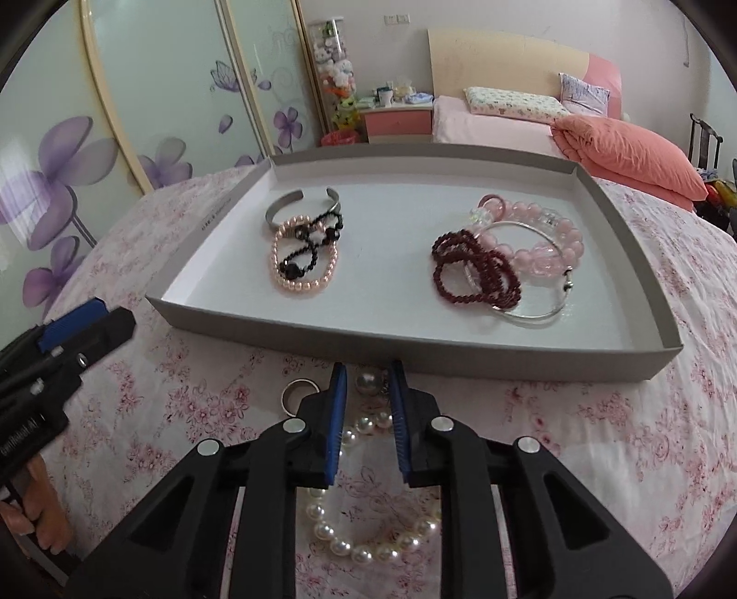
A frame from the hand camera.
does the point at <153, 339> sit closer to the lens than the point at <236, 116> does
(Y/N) Y
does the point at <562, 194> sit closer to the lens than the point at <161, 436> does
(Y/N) N
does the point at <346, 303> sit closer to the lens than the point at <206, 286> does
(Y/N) Y
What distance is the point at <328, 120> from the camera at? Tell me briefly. Its depth is about 189.7 centimetres.
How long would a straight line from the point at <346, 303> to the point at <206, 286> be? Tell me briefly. It's about 11.9 centimetres.
